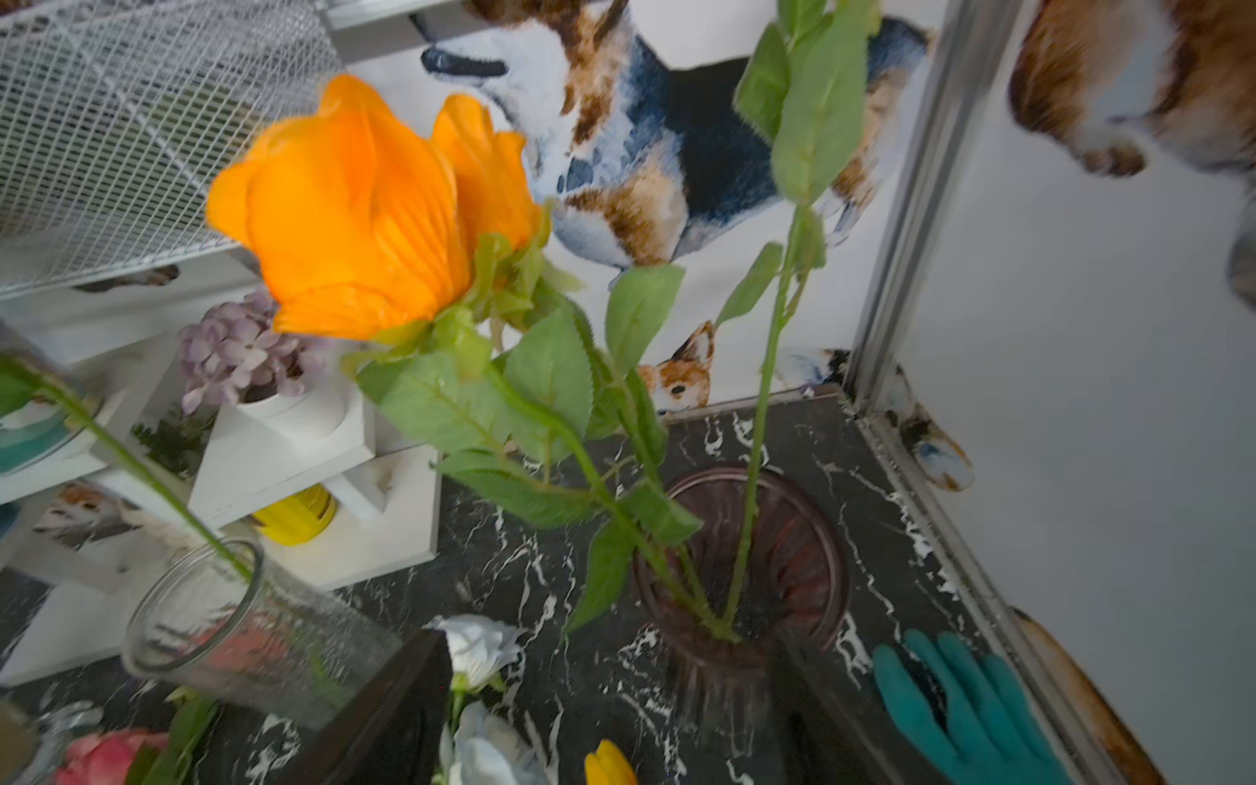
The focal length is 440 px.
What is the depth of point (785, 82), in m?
0.16
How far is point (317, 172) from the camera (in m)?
0.11
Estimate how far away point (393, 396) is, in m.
0.15
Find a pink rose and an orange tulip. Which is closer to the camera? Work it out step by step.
Pink rose: pixel (102, 753), depth ≈ 36.0 cm
Orange tulip: pixel (337, 200), depth ≈ 11.2 cm
Depths: 11.2 < 36.0
Answer: orange tulip
